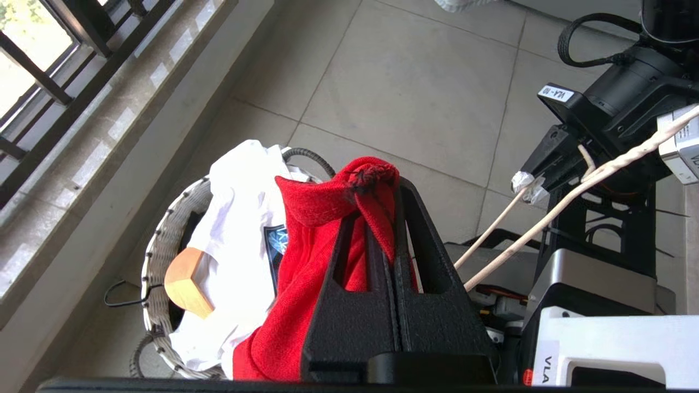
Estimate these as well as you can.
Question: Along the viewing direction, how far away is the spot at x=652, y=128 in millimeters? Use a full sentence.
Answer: The range from the camera to the spot at x=652, y=128 is 276 mm.

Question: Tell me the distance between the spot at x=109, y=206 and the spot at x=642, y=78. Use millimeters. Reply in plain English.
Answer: Straight-line distance, the spot at x=109, y=206 to the spot at x=642, y=78: 918 mm.

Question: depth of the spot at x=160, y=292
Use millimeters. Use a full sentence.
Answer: The estimated depth of the spot at x=160, y=292 from the camera is 583 mm.

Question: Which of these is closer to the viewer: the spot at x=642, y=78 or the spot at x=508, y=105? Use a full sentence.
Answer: Weighing the spot at x=642, y=78 against the spot at x=508, y=105 for camera distance, the nearer is the spot at x=642, y=78.

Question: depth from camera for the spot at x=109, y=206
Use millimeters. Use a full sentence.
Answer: From the lens, the spot at x=109, y=206 is about 776 mm away.

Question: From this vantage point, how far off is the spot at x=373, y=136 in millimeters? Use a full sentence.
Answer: The range from the camera to the spot at x=373, y=136 is 1097 mm.

